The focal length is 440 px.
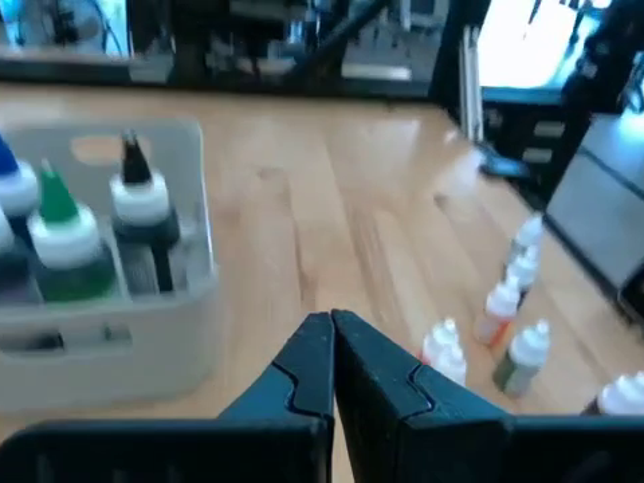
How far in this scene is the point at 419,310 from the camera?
1.027 ft

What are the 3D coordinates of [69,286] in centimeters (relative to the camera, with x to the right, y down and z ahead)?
(-11.9, 2.1, 19.5)

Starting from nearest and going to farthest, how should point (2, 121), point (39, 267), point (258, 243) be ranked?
point (39, 267), point (258, 243), point (2, 121)

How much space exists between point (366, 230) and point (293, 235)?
66 millimetres

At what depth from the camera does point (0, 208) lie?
201 mm

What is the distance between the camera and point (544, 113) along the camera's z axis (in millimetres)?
687

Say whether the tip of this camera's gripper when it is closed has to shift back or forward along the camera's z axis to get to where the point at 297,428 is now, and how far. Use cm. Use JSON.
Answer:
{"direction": "back", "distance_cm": 7.5}

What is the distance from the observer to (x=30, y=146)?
301 mm

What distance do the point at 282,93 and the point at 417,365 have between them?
0.601 meters

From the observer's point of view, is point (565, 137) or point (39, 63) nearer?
point (39, 63)

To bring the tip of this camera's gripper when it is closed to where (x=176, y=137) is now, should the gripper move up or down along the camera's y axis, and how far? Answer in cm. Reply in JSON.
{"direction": "up", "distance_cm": 10.1}

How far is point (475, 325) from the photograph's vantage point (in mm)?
301

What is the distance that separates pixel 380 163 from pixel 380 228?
0.130 metres

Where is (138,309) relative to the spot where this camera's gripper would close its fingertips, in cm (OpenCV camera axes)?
(-8.2, 1.0, 7.7)

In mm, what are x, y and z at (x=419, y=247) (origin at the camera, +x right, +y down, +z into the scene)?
(81, 5, 374)

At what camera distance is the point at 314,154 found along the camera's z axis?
0.491 metres

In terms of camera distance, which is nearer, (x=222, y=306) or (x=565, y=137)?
(x=222, y=306)

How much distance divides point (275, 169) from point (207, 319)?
265mm

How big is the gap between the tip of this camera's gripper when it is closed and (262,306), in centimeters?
19.4

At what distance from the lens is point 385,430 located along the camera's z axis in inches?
2.64

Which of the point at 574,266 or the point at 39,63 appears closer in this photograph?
the point at 574,266

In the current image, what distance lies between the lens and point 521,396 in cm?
26.7

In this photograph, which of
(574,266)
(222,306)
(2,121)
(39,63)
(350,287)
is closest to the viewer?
(222,306)

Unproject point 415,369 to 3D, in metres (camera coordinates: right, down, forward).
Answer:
(0.015, 0.021, 0.074)

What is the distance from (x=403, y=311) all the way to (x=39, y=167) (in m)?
0.287

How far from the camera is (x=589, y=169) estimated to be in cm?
299.2

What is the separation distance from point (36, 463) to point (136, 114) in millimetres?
564
